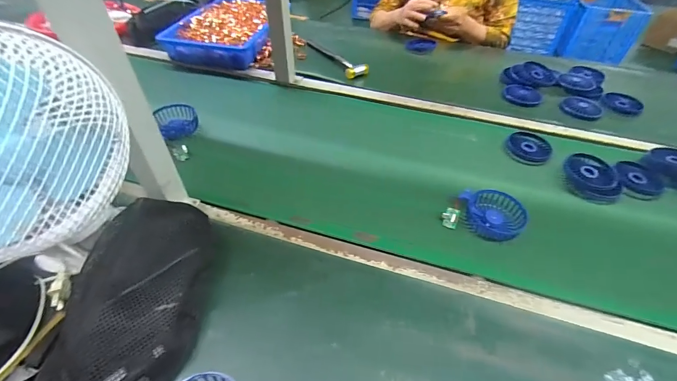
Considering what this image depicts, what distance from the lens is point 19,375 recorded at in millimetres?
370

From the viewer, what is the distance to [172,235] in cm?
42.3

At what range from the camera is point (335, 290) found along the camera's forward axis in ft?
1.493

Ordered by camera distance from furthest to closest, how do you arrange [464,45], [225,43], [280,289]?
[464,45] → [225,43] → [280,289]

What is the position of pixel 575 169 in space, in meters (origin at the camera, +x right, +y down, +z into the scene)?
(0.434, -0.039, 0.599)

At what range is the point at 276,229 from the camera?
0.517m

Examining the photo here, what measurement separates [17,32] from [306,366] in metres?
0.427

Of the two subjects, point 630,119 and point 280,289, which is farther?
point 630,119

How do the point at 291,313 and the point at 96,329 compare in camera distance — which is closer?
the point at 96,329

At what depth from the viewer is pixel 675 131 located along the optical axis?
1064mm

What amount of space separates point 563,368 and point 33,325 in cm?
61.7

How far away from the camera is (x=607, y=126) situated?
0.870 metres

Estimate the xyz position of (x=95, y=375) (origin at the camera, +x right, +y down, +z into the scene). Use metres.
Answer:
(-0.240, 0.182, 0.338)

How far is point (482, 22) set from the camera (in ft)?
3.450

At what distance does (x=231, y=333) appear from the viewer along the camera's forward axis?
1.351 feet

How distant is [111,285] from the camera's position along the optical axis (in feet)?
1.200

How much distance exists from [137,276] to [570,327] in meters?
0.513

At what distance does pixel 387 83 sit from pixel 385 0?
26.9cm

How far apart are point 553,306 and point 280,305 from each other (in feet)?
1.184

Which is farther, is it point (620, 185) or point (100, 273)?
point (620, 185)

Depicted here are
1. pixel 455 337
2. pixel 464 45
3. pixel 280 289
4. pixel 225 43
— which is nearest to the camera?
pixel 455 337

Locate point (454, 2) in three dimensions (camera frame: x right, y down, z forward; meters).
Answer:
(0.365, -0.592, 1.038)

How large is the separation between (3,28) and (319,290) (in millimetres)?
404
